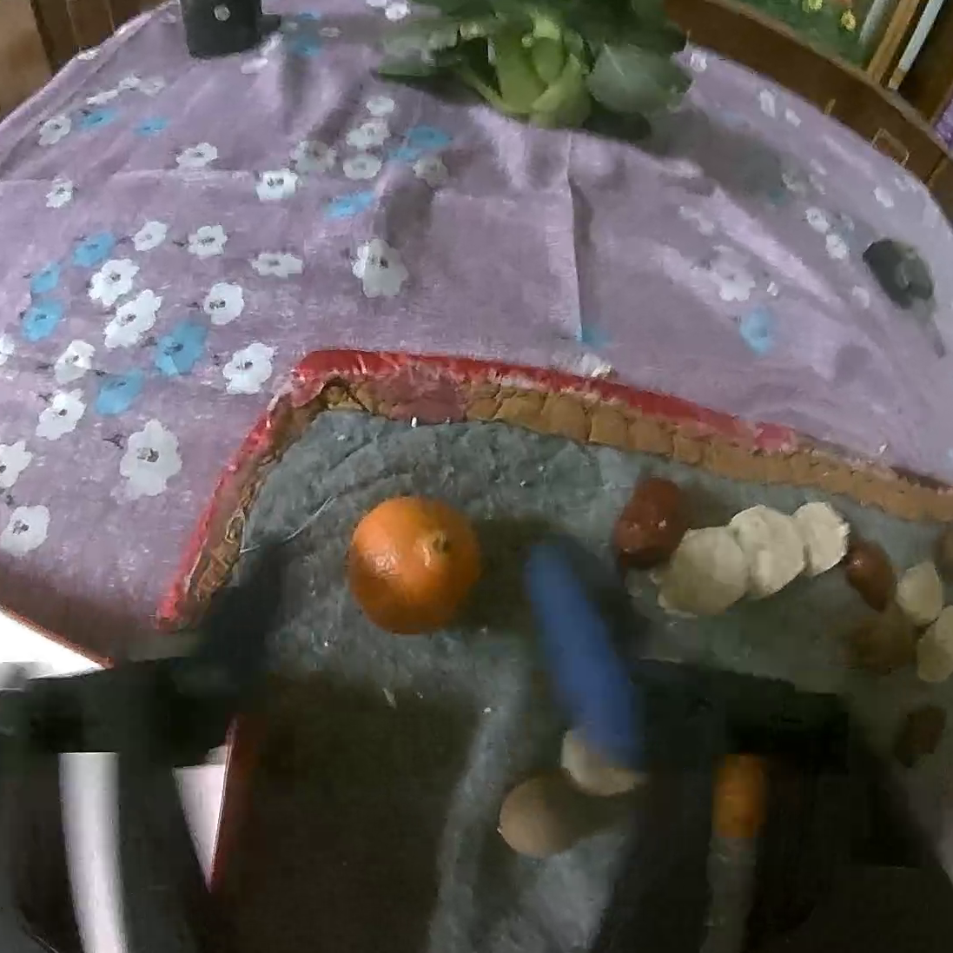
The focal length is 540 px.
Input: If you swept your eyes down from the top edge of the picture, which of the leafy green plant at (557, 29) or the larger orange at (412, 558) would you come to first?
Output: the leafy green plant
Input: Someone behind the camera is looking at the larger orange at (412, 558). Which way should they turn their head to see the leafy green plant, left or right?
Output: right
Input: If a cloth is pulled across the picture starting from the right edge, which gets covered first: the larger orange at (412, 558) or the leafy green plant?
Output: the leafy green plant
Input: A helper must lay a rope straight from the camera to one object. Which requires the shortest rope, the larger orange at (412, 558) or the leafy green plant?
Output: the larger orange
